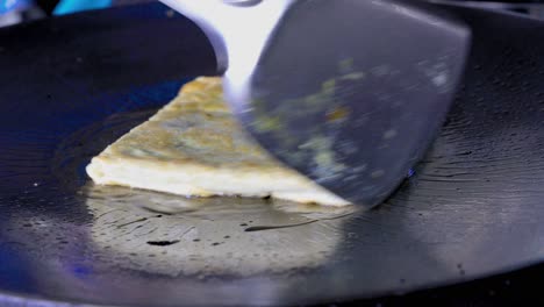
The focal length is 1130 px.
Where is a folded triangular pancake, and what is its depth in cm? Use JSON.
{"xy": [201, 154], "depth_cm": 55.4}
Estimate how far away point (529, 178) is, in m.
0.530
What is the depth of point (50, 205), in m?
0.533
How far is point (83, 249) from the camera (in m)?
0.483
